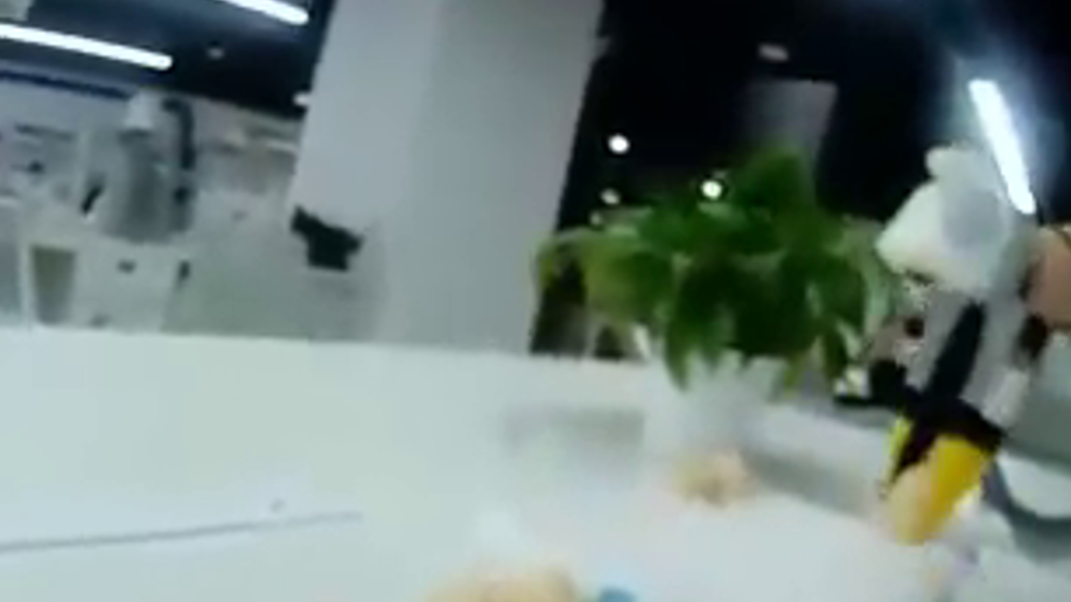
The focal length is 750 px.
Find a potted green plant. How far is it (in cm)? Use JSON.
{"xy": [736, 278], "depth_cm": 73.2}
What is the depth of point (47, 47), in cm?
333.9
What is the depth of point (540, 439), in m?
0.772
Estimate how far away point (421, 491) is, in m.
0.527
